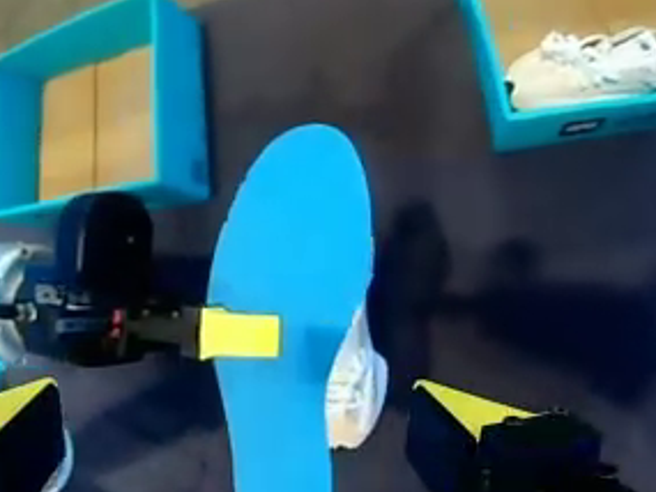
| closer one (the insole at pixel 293,327, pixel 203,380) | the insole at pixel 293,327 |
| larger camera distance pixel 136,320 or pixel 196,189 | pixel 196,189 |
| greater camera distance (pixel 295,74, pixel 622,405) | pixel 295,74 |
| camera range to pixel 206,189 | 67.9 cm |
